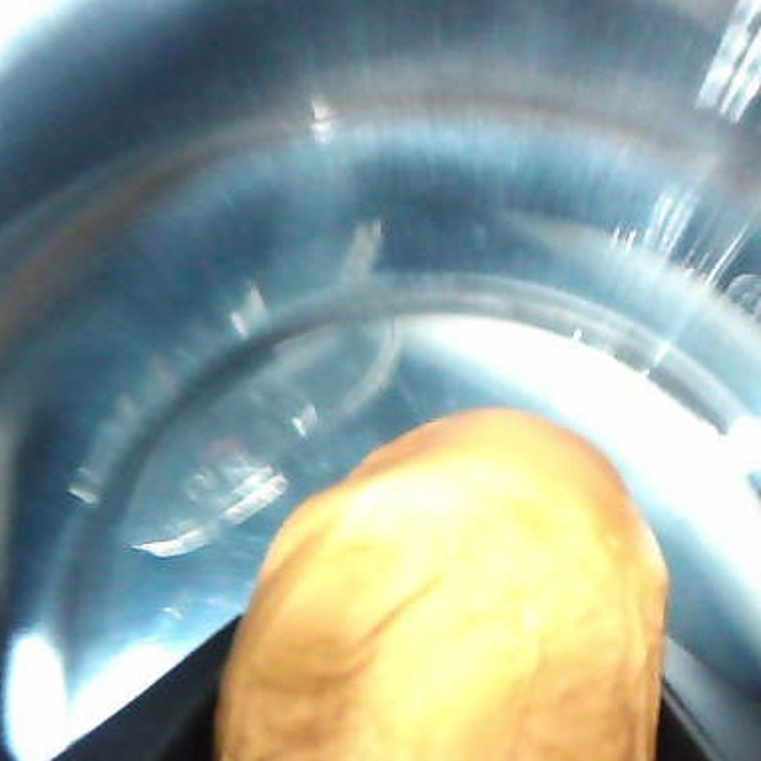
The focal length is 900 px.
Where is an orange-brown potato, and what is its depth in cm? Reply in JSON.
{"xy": [439, 692], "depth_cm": 8.5}
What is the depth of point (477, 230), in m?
0.150
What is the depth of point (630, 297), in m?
0.149
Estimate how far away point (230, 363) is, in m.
0.160
